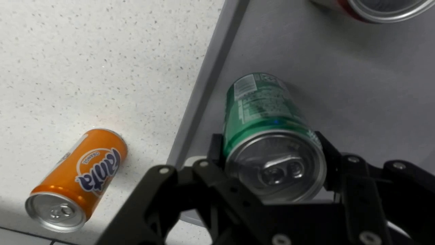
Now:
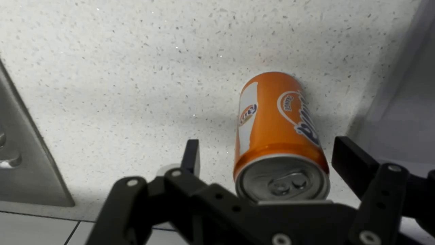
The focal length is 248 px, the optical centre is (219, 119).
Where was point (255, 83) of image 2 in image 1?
[86, 135]
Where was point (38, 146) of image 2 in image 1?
out of view
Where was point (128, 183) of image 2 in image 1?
on the gripper
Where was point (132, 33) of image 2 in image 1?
[1, 77]
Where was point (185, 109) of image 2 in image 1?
[40, 137]
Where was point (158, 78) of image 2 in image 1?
[20, 111]
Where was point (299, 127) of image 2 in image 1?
[80, 177]
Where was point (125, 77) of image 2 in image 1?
out of view
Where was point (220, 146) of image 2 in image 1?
hidden
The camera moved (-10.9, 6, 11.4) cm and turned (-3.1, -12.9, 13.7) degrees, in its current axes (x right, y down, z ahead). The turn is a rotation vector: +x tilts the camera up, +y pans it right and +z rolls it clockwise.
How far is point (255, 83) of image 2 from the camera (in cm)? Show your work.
Same point in image 1: (86, 135)
Lens distortion: small
With the camera's turn undone = (86, 135) rotated by (3.1, 12.9, -13.7) degrees = (156, 143)
Disparity in x = 156 - 255 = -99 px
Pixels from centre = 156 - 219 = -63 px
Depth = (focal length * move right - pixels from centre * move ahead) / disparity = (248 * (-10.9) - (-63) * 11.4) / (-99) = (-2703.2 - (-718.2)) / (-99) = -1985 / (-99) = 20.1 cm
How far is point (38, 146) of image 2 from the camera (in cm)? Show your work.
Same point in image 1: out of view, so can't triangulate
Depth ≈ 29.9 cm
